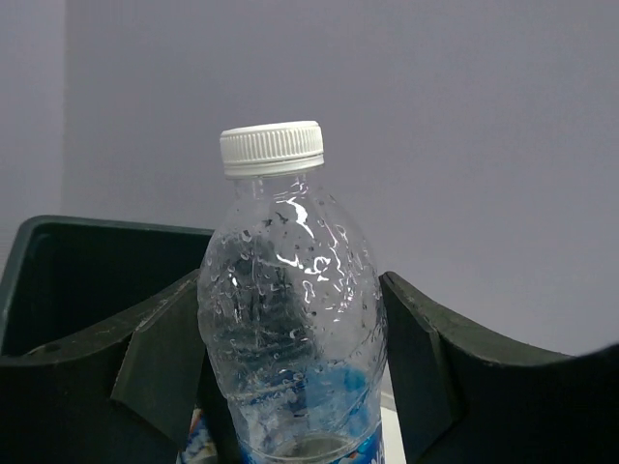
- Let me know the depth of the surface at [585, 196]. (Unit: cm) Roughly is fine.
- 44 centimetres
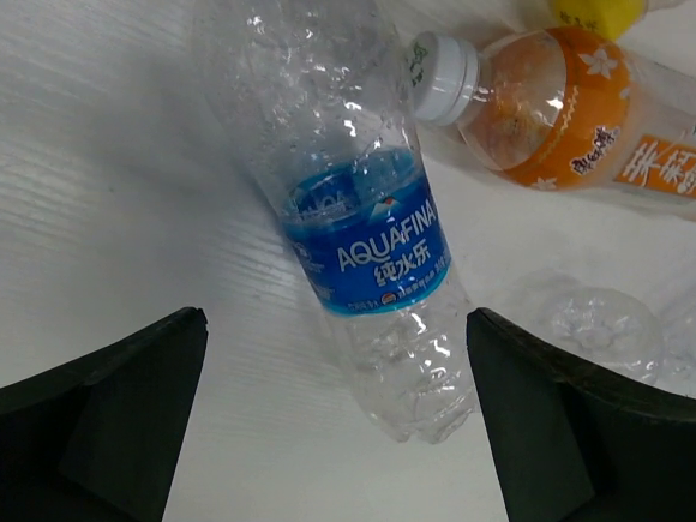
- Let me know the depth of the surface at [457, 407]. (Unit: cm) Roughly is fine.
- 20 centimetres
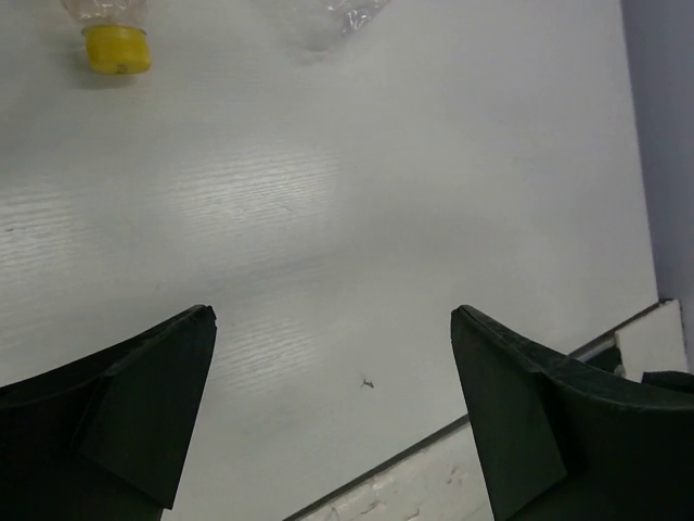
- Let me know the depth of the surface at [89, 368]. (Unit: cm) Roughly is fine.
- 9 centimetres
